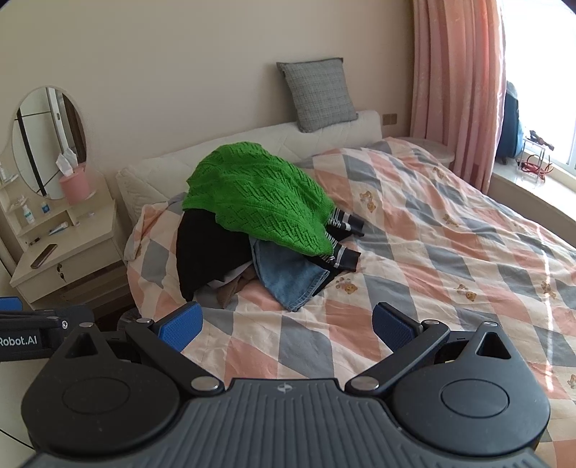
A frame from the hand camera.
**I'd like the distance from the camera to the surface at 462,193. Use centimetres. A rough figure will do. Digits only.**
104

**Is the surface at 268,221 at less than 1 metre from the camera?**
Yes.

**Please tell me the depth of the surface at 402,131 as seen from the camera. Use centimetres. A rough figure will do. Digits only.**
191

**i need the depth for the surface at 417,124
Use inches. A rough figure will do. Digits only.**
70

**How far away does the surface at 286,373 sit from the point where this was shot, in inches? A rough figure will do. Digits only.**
21

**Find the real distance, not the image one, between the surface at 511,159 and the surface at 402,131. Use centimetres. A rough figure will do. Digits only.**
100

